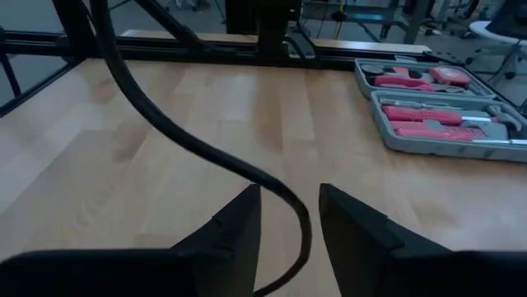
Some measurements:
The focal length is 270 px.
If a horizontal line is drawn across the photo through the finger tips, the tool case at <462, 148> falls above it.
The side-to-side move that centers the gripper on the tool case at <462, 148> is 22.4 centimetres to the right.
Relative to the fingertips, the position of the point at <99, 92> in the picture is higher.
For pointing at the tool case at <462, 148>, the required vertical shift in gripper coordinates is down.
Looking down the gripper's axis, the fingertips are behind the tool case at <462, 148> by 20.2 centimetres.
